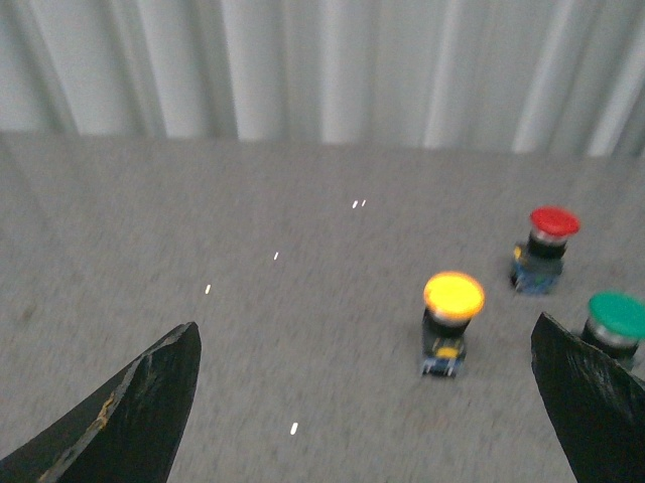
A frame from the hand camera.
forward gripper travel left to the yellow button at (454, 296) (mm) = 132
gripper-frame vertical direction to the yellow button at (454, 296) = down
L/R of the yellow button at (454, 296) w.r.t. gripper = right
